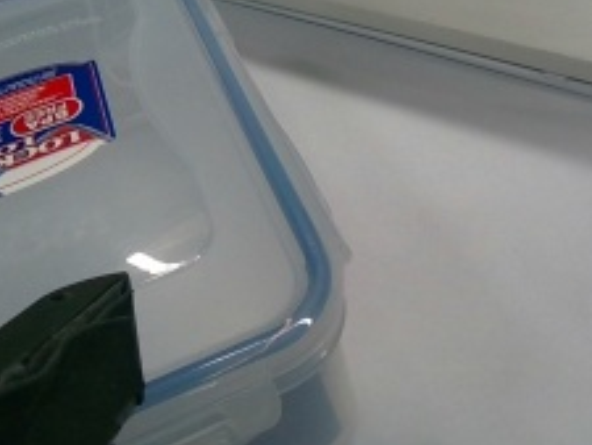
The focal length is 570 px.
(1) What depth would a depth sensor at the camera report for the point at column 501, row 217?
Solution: 7.7 inches
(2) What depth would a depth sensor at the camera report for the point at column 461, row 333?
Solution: 6.7 inches
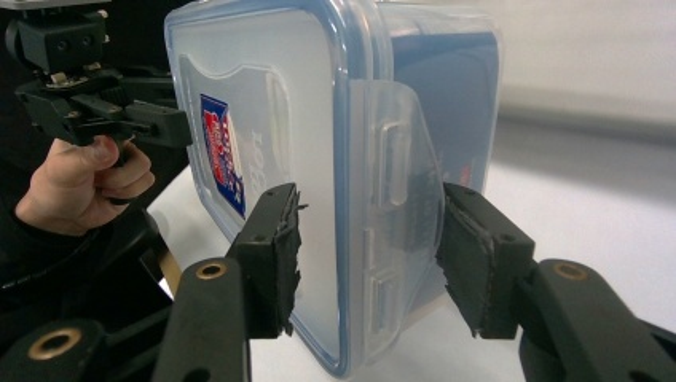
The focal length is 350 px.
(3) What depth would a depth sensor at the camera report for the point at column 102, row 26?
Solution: 10.0 inches
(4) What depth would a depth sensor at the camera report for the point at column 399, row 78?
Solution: 3.4 inches
